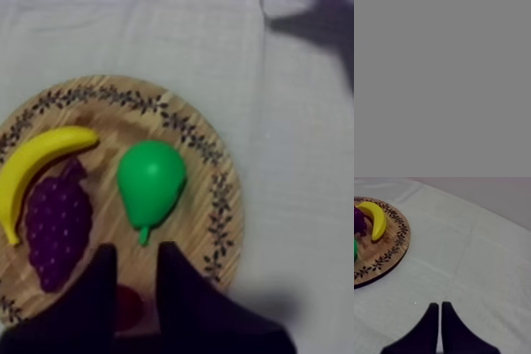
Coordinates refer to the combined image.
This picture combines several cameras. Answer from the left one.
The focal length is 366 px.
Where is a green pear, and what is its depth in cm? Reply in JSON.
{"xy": [153, 184], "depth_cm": 32.9}
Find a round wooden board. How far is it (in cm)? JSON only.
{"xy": [218, 192], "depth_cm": 35.7}
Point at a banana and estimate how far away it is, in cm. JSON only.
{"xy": [32, 169], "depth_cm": 39.6}
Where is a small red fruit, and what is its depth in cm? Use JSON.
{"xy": [129, 306], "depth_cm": 33.6}
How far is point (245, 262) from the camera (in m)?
0.346
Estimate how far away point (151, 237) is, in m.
0.376
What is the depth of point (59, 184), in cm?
35.9
